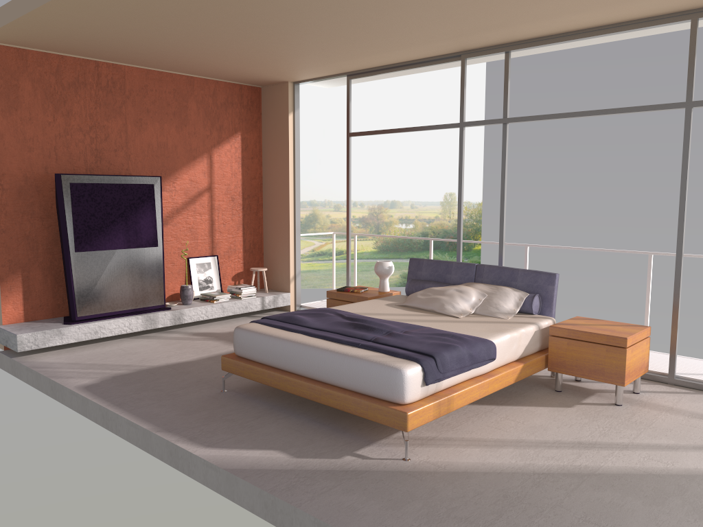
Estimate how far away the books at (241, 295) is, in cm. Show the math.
Edge pixels: (230, 296), (256, 295)
Actual size ≈ 33.9 cm
Size in the image = sqrt((256 - 230)^2 + (296 - 295)^2) = 26 px
Focal length ≈ 610 px
Depth = focal length * actual size / size in the image = 610 * 33.9 / 26 = 795.3 cm
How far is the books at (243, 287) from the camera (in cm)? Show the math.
Edge pixels: (227, 288), (254, 285)
Actual size ≈ 35.9 cm
Size in the image = sqrt((254 - 227)^2 + (288 - 285)^2) = 27 px
Depth = focal length * actual size / size in the image = 610 * 35.9 / 27 = 811.1 cm
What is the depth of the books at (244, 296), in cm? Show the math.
Edge pixels: (230, 296), (255, 296)
Actual size ≈ 33.7 cm
Size in the image = 255 - 230 = 25 px
Depth = focal length * actual size / size in the image = 610 * 33.7 / 25 = 822.3 cm
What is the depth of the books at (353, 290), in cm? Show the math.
Edge pixels: (335, 289), (368, 289)
Actual size ≈ 36.9 cm
Size in the image = 368 - 335 = 33 px
Depth = focal length * actual size / size in the image = 610 * 36.9 / 33 = 682.1 cm
